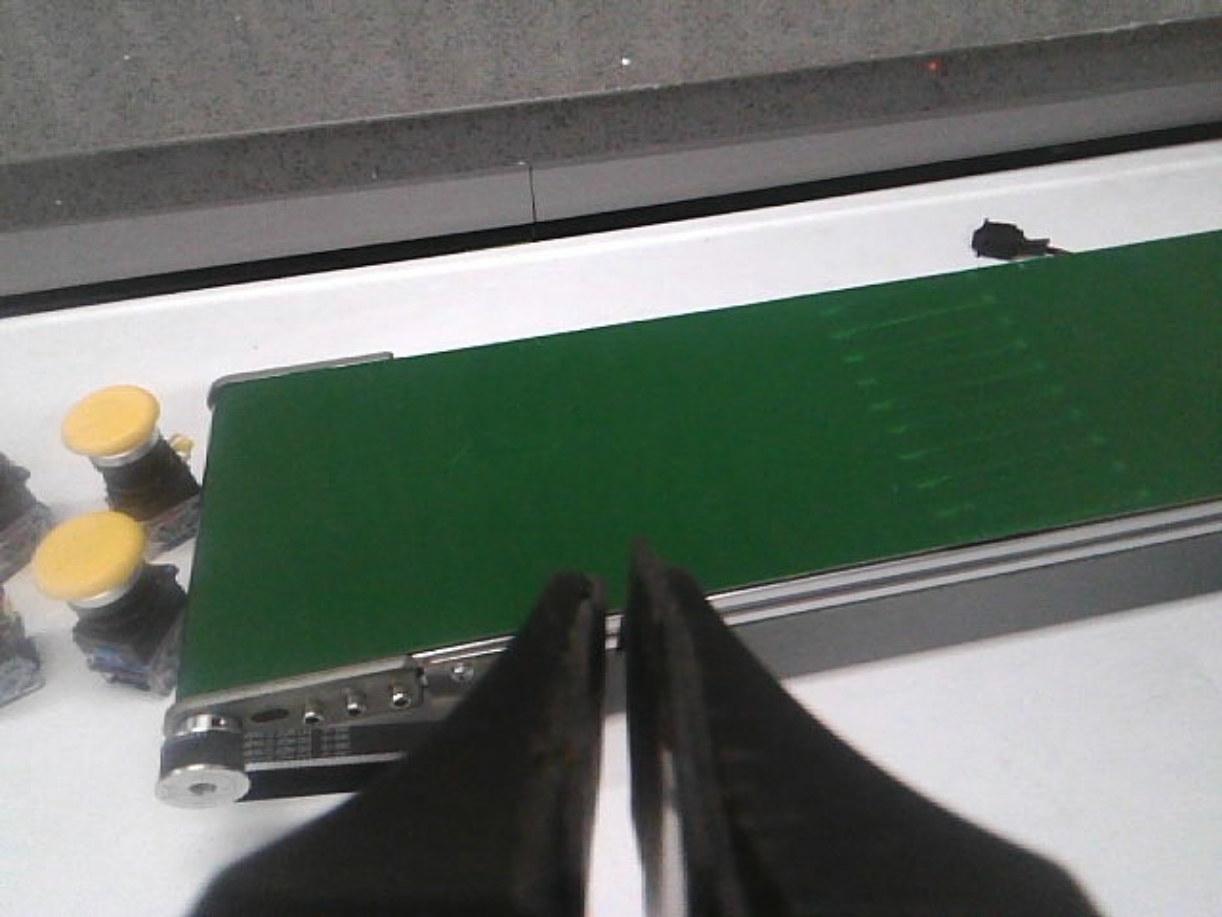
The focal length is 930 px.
Prompt: check: width of the yellow button seen at 111,421 < 2.5cm?
Response: No.

Prompt: Report the depth value at the yellow button seen at 111,421.
Response: 39.3cm.

